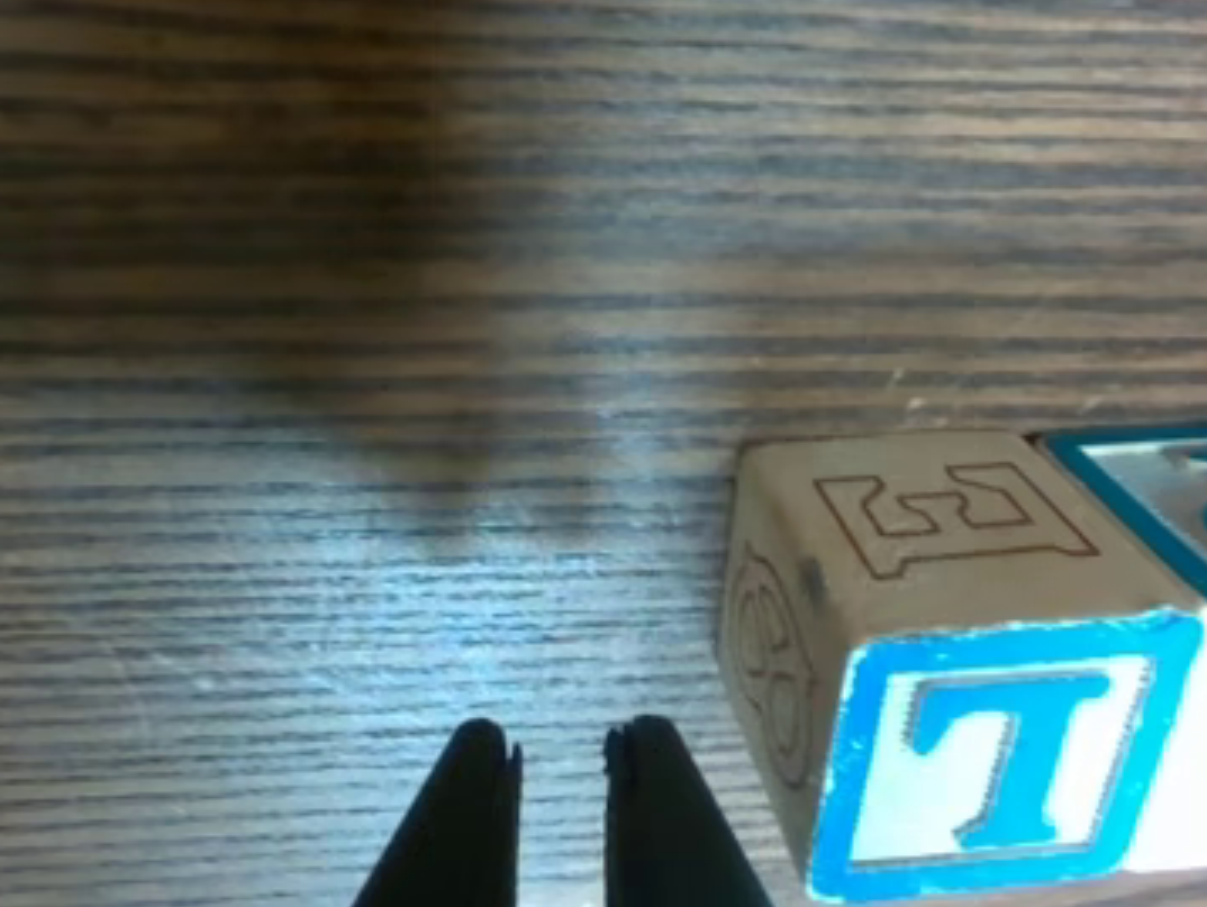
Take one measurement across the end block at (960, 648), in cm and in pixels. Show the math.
Real size: about 4.1 cm
Edge pixels: (943, 434), (979, 888)
Size in pixels = sqrt((979 - 943)^2 + (888 - 434)^2) = 455 px
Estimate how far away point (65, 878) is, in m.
0.123
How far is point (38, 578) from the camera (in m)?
0.105
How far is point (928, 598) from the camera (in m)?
0.088
